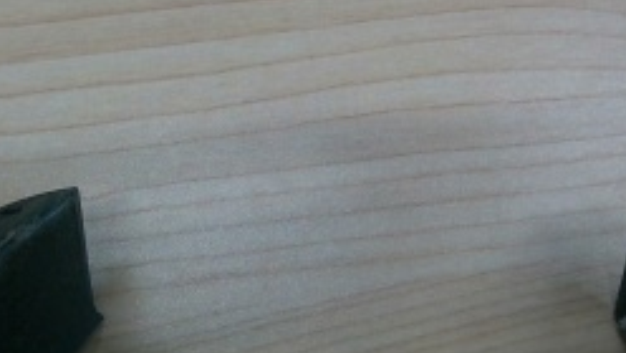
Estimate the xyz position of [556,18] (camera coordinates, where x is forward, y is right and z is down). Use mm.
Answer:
(125, 55, -36)

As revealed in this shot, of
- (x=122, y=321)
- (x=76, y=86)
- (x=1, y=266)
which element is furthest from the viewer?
(x=76, y=86)

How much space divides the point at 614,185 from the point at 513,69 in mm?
31

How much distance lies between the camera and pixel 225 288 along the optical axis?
0.095 metres

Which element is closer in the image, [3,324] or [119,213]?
[3,324]

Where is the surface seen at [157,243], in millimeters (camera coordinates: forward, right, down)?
(98, -28, 12)

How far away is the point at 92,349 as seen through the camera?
0.294ft

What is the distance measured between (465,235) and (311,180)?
0.030 meters

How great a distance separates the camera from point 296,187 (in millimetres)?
104

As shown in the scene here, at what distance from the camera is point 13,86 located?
112mm

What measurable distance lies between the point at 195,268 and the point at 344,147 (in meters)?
0.037

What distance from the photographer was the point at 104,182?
0.339 feet

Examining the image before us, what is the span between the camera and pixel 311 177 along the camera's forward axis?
0.345 feet

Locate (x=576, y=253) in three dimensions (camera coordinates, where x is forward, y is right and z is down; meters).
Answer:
(0.100, 0.048, 0.014)

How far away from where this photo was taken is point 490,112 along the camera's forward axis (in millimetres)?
113

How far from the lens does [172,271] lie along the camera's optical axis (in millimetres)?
96

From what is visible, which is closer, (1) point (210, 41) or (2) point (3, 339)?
(2) point (3, 339)

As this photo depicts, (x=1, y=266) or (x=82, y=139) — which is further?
(x=82, y=139)

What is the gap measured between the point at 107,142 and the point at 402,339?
0.067 metres

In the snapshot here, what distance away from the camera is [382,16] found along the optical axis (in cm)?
12.4

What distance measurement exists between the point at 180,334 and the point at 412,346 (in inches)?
1.55

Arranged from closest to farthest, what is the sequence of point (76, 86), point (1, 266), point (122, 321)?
point (1, 266), point (122, 321), point (76, 86)
